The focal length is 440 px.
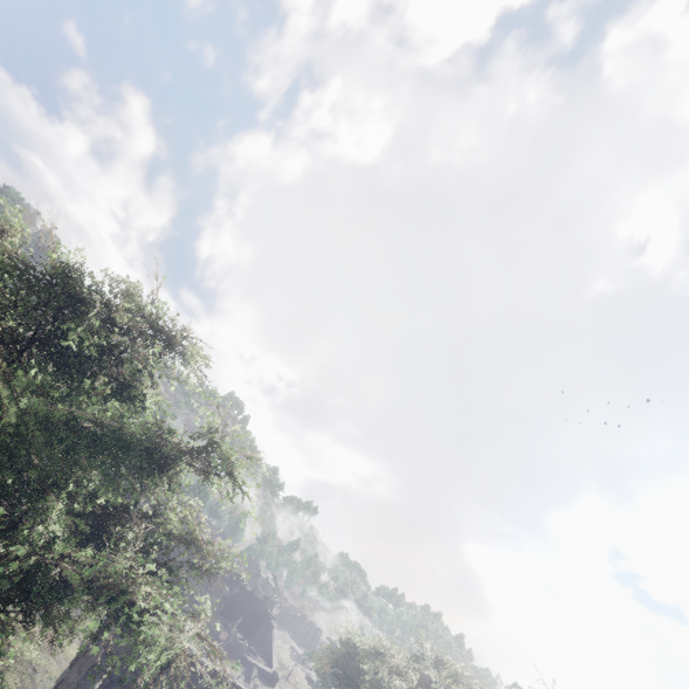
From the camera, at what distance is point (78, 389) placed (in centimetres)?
527

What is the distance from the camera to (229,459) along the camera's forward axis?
18.3 ft

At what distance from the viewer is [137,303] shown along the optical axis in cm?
575

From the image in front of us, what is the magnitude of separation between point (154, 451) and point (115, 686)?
11277mm

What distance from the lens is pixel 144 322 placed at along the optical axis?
5.76 metres

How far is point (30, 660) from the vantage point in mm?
15016

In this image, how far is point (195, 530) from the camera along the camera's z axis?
7.00m

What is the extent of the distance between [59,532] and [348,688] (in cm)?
1987

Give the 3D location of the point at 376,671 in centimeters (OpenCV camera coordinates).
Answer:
(126, 1346, 1782)

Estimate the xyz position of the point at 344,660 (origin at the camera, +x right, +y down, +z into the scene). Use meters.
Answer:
(-0.04, 14.39, 19.66)

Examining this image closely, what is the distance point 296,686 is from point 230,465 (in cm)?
5547

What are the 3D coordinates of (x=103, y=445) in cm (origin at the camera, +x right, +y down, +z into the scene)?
(-289, 122, 510)

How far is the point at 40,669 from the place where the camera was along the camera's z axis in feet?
49.1

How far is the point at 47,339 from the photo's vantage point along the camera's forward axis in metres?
5.46

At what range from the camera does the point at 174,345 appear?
19.6 ft
